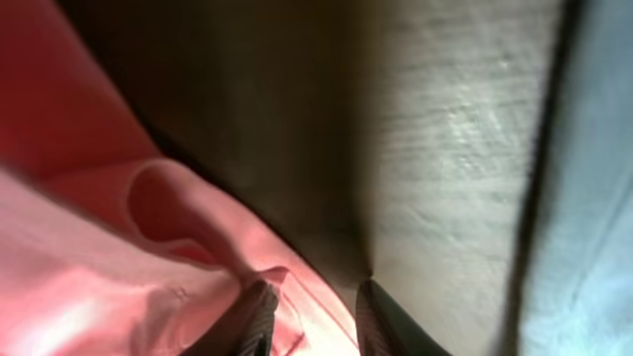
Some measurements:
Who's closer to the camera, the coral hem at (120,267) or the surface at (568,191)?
That would be the surface at (568,191).
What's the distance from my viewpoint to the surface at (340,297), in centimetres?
Depth: 10.1cm.
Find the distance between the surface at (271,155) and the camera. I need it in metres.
Its depth is about 0.061m.
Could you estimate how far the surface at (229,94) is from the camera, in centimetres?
Somewhere near 5.2cm.
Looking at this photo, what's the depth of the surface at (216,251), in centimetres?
Close to 8.1cm.
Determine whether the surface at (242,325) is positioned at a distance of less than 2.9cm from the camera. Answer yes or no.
No
